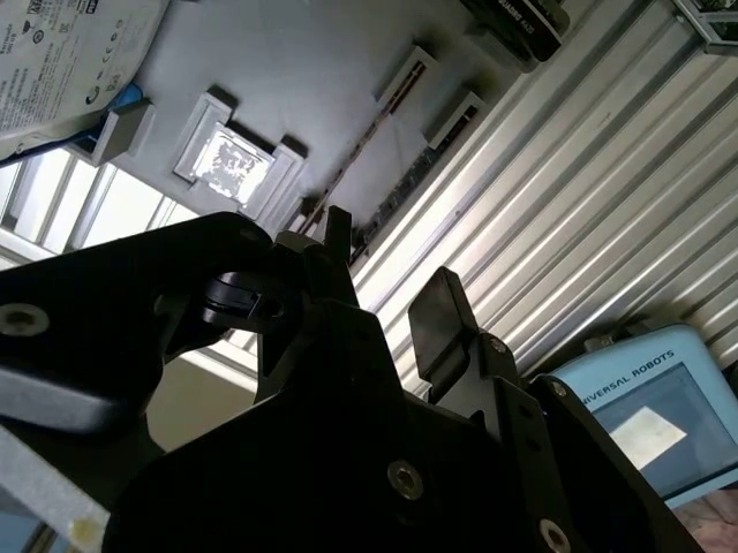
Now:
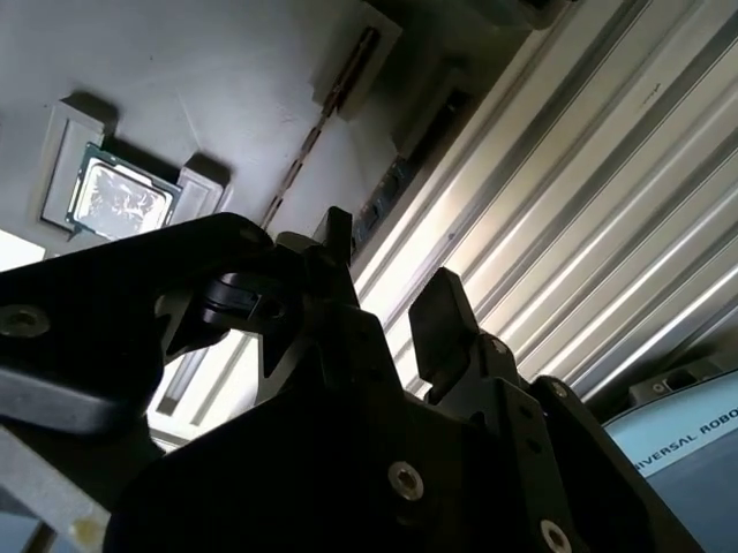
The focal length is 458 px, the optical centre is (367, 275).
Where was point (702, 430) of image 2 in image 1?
[634, 373]
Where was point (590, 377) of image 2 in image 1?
[556, 333]
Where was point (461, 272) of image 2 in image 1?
[464, 238]
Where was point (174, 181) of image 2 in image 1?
[271, 152]
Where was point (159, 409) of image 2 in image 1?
hidden
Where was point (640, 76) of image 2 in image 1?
[597, 106]
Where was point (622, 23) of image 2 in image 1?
[585, 70]
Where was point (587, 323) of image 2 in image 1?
[555, 287]
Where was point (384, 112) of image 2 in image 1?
[420, 117]
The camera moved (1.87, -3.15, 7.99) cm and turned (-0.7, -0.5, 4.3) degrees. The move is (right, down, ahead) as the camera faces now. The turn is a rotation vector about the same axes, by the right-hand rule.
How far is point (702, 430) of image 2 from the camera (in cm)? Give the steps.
Match in image 1: (634, 373)
Lens distortion: small
Corrected for the turn = (634, 373) rotated by (0.7, 0.5, -4.3) degrees = (645, 347)
Disparity in y = 347 - 430 = -83 px
Pixels from centre = 347 - 275 = 72 px
Depth = (focal length * move down - pixels from centre * move ahead) / disparity = (458 * (-3.15) - 72 * 7.99) / (-83) = (-1442.7 - 575.28) / (-83) = -2017.98 / (-83) = 24.3 cm
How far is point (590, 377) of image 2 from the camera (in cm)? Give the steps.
Match in image 1: (556, 333)
Lens distortion: small
Corrected for the turn = (556, 333) rotated by (0.7, 0.5, -4.3) degrees = (564, 313)
Disparity in y = 313 - 377 = -64 px
Pixels from centre = 313 - 275 = 38 px
Depth = (focal length * move down - pixels from centre * move ahead) / disparity = (458 * (-3.15) - 38 * 7.99) / (-64) = (-1442.7 - 303.62) / (-64) = -1746.32 / (-64) = 27.3 cm
